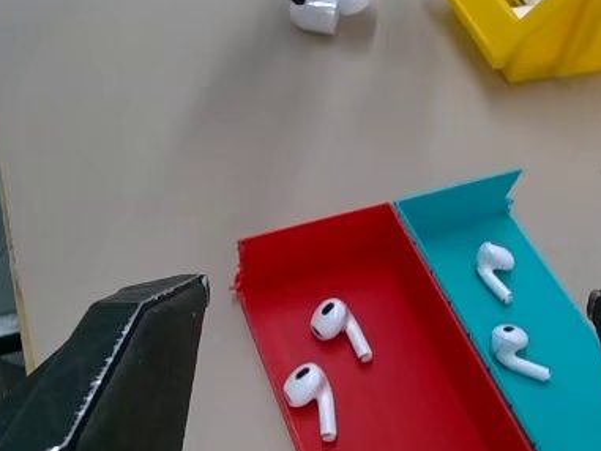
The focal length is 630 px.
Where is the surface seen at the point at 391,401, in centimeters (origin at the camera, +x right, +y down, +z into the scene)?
(3.8, 7.2, 25.0)

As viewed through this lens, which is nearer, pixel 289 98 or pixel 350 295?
pixel 350 295

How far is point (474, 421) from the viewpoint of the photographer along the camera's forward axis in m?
0.243

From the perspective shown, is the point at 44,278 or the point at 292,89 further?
the point at 292,89

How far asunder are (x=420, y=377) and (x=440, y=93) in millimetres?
192

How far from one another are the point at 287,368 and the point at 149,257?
0.281 ft

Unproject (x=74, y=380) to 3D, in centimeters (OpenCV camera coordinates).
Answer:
(-2.3, 1.6, 6.5)

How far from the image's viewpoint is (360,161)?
341mm

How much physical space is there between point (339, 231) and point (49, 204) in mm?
142

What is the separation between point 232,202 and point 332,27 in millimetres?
153

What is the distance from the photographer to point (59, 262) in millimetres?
292

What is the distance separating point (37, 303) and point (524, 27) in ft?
0.958

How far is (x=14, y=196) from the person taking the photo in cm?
31.5

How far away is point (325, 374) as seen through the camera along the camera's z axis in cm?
25.8

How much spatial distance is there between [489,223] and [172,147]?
0.560 ft

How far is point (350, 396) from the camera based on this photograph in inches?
9.91

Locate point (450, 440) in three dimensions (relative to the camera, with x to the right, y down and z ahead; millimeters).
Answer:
(59, 85, 240)

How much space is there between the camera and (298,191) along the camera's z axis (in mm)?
326

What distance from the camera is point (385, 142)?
35.1cm

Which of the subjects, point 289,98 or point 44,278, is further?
point 289,98

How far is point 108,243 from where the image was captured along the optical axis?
30.0 cm
